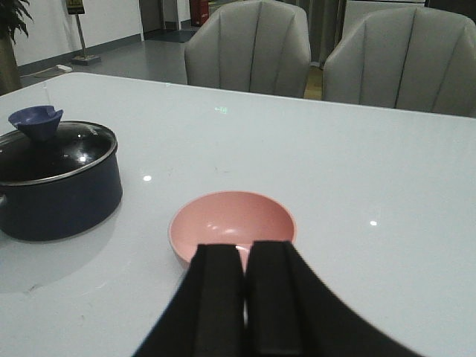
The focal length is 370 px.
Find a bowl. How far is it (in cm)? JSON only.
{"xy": [232, 224], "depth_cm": 44.1}
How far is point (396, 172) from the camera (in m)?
0.591
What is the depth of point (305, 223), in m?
0.479
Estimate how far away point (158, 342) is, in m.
0.068
